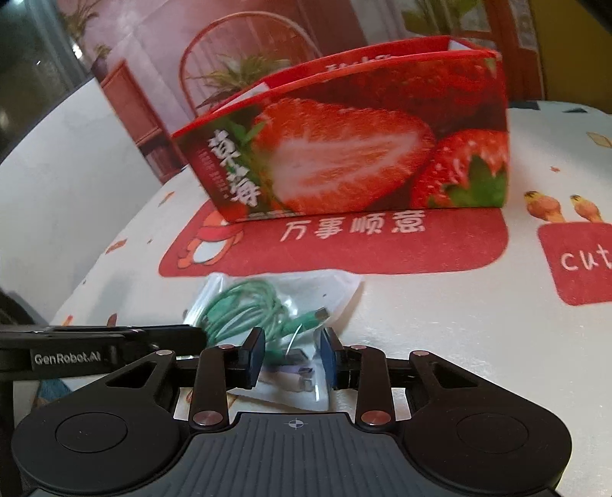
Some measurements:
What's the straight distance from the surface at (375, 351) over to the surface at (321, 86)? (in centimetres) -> 18.4 centimeters
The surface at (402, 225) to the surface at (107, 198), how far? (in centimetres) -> 122.6 centimeters
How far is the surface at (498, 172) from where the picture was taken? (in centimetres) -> 17.1 centimeters
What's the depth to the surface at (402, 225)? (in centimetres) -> 22.8 centimeters
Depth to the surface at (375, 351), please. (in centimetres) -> 9.1 centimeters
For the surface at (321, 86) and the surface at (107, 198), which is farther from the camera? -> The surface at (107, 198)
